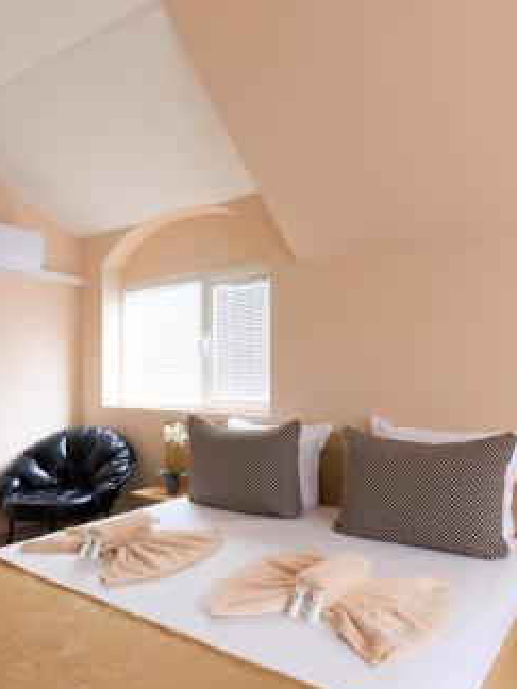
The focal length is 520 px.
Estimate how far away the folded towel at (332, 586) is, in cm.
151.7
